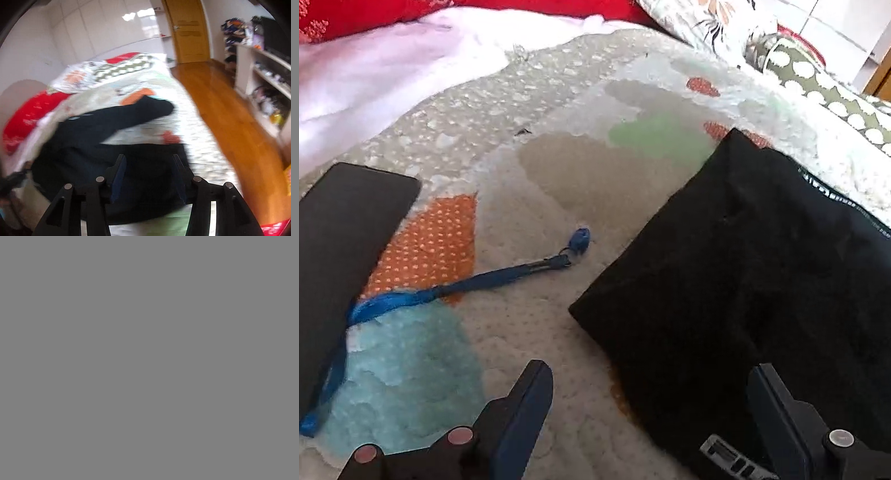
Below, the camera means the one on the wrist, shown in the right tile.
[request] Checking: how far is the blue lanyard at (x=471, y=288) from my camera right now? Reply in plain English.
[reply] Relative to the camera, the blue lanyard at (x=471, y=288) sits at a depth of 15.9 cm.
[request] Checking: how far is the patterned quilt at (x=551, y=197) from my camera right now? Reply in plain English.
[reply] Relative to the camera, the patterned quilt at (x=551, y=197) sits at a depth of 21.8 cm.
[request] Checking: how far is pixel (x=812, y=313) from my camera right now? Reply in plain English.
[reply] Relative to the camera, pixel (x=812, y=313) sits at a depth of 17.7 cm.
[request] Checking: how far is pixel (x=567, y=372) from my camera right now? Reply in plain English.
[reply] Relative to the camera, pixel (x=567, y=372) sits at a depth of 14.2 cm.
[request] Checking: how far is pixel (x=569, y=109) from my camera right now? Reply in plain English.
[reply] Relative to the camera, pixel (x=569, y=109) sits at a depth of 30.4 cm.
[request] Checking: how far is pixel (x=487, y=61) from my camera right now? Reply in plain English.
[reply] Relative to the camera, pixel (x=487, y=61) sits at a depth of 34.2 cm.
